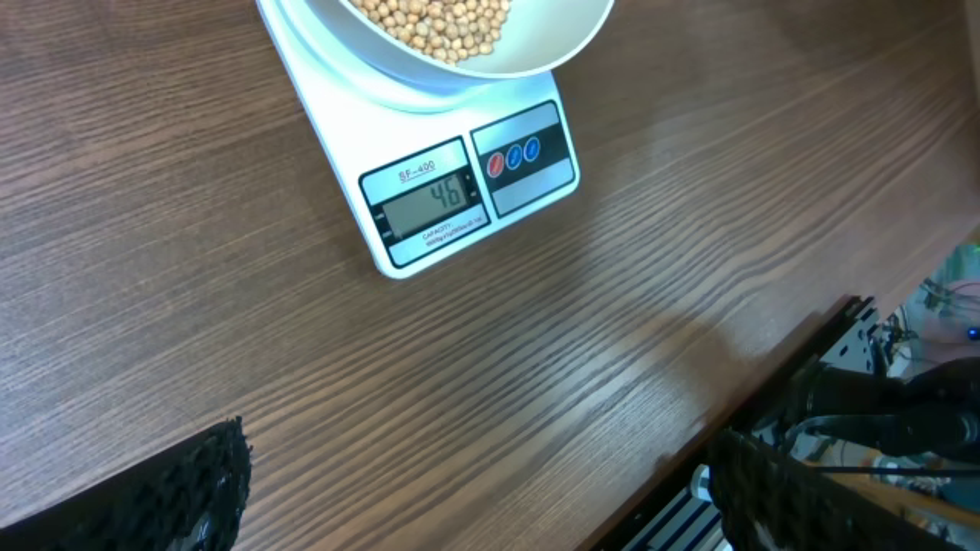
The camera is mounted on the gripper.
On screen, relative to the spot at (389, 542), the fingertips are higher.
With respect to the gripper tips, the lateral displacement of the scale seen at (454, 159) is 21mm left.
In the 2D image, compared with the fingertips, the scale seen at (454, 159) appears higher.
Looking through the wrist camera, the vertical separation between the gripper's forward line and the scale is 7mm up.
